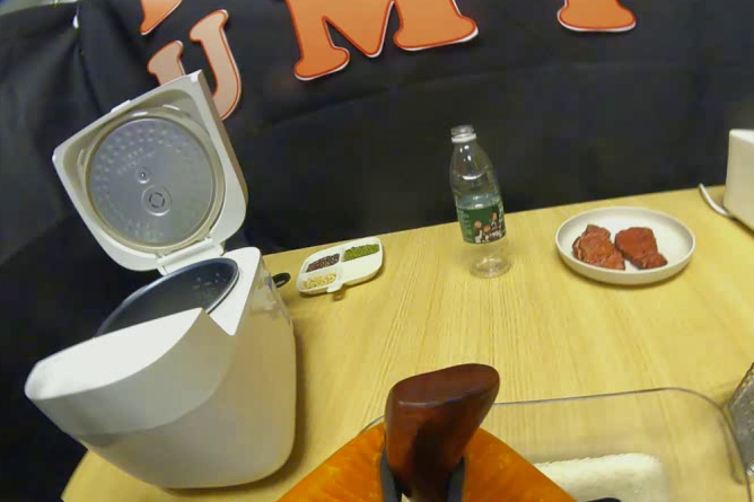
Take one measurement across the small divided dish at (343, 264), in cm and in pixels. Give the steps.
Physical size ~ 16.2 cm
Opposite edges: (296, 281), (383, 252)
Size in the image = sqrt((383 - 296)**2 + (281 - 252)**2) = 92 px
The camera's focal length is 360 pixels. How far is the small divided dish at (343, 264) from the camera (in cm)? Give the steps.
Depth = focal length * physical size / size in the image = 360 * 16.2 / 92 = 63.4 cm
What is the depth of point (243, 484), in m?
0.24
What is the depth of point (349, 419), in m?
0.31
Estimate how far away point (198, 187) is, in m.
0.35
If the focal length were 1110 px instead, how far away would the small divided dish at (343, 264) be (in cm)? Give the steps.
Depth = focal length * physical size / size in the image = 1110 * 16.2 / 92 = 195.5 cm
